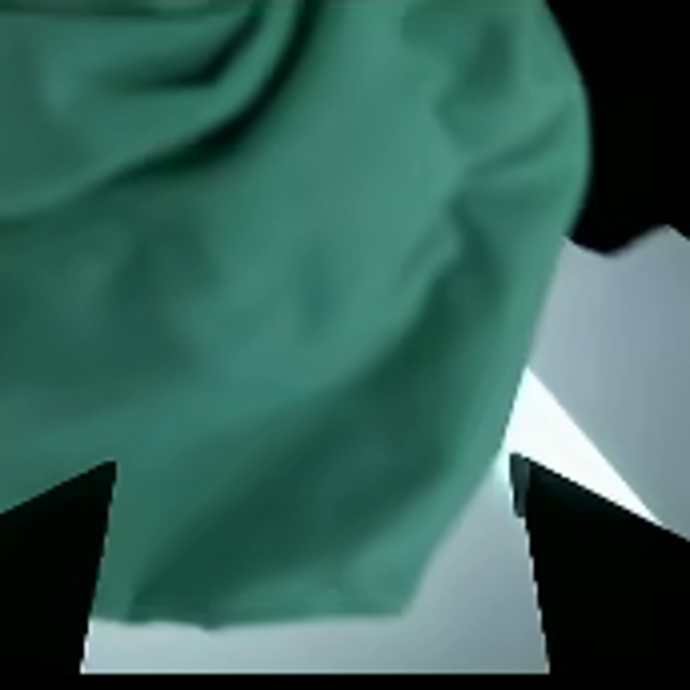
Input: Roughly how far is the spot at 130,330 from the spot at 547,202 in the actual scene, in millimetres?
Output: Around 129 millimetres.
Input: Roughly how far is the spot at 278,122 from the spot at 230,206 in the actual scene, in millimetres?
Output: Around 27 millimetres.
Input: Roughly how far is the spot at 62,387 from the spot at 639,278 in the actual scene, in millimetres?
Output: Around 184 millimetres.
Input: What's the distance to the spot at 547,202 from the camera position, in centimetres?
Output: Around 29.1 centimetres.
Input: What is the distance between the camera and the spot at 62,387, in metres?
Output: Around 0.249 metres.
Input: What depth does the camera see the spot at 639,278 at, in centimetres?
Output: Around 31.5 centimetres.
